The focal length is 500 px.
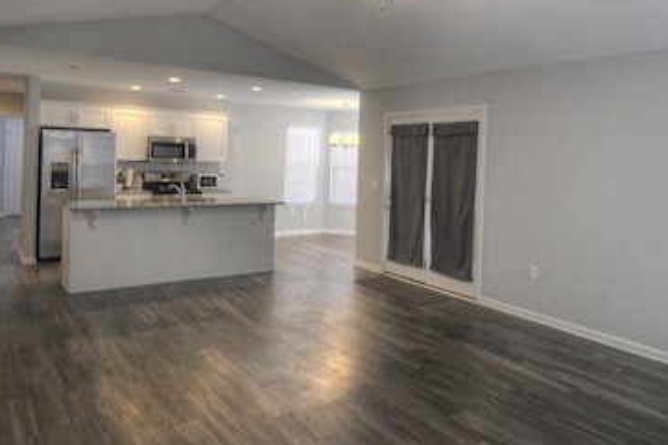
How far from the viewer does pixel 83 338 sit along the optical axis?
13.9 feet

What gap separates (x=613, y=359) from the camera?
156 inches

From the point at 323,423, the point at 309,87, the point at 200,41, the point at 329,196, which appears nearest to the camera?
the point at 323,423

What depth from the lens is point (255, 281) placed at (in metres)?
6.18

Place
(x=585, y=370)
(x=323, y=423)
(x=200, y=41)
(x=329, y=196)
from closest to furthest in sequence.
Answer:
(x=323, y=423), (x=585, y=370), (x=200, y=41), (x=329, y=196)

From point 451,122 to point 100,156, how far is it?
4.90m

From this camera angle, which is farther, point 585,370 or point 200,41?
point 200,41

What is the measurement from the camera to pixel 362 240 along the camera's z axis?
7092 millimetres

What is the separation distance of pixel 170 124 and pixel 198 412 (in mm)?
6110

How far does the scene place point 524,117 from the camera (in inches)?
187

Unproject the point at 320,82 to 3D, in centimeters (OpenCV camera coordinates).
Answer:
(-17, -185, 634)

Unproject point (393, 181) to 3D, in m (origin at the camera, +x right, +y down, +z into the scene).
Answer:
(0.81, -0.56, 6.49)

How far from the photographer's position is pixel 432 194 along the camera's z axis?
593cm

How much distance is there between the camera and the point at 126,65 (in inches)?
211

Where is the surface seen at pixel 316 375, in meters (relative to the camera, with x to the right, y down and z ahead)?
(-0.10, 1.02, 3.60)

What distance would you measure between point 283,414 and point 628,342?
2925mm

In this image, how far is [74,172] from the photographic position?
22.9ft

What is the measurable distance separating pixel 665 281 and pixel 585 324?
31.9 inches

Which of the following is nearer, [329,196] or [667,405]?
[667,405]

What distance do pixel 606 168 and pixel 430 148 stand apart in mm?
2155

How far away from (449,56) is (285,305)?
10.0 feet

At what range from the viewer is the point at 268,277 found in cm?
638
